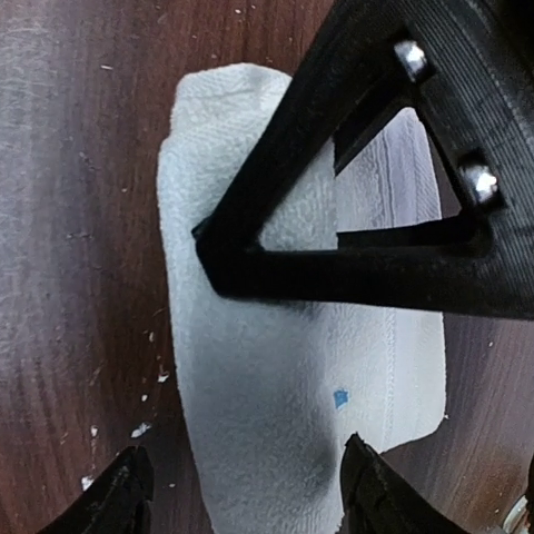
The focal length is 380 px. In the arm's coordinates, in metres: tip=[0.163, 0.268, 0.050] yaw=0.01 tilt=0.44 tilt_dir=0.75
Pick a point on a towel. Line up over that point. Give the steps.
Towel: at (279, 378)
Spot straight below the gripper: (248, 466)
Error right in the picture ~ 0.009 m
Error up in the picture ~ 0.025 m
Picture right, in the arm's axes = (cos(yaw), sin(yaw)) = (cos(0.01), sin(0.01)) = (1.000, 0.010)
Picture up, in the arm's axes = (-sin(yaw), cos(yaw)) = (-0.010, 1.000)
Move = error right * picture right + error up * picture up = 0.009 * (1.000, 0.010) + 0.025 * (-0.010, 1.000) = (0.009, 0.025) m
New position = tip + move = (0.163, 0.268) + (0.009, 0.025) = (0.172, 0.293) m
Distance to move = sqrt(0.009**2 + 0.025**2) = 0.027 m
Lined up before moving (within 0.02 m)? 0.027 >= 0.02, so no
